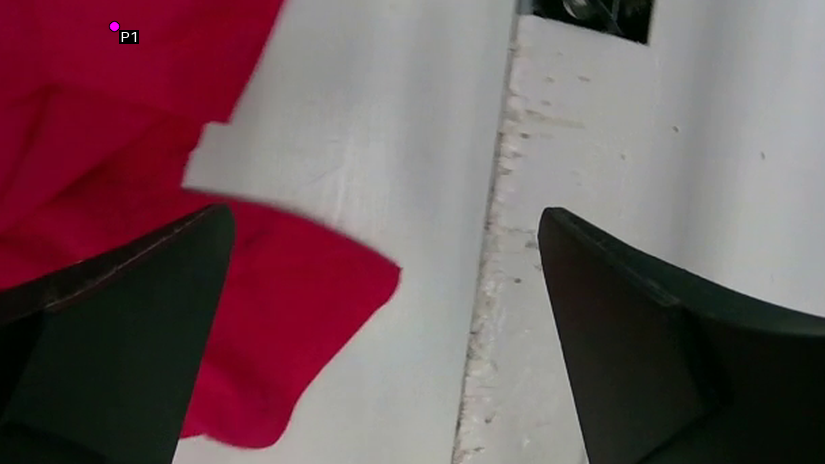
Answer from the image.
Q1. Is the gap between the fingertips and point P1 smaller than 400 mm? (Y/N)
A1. Y.

